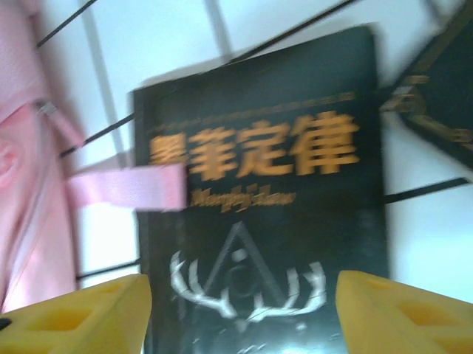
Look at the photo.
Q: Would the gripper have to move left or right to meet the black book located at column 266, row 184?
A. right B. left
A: A.
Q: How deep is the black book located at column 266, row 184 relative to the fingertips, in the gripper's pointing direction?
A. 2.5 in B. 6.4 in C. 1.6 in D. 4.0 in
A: A.
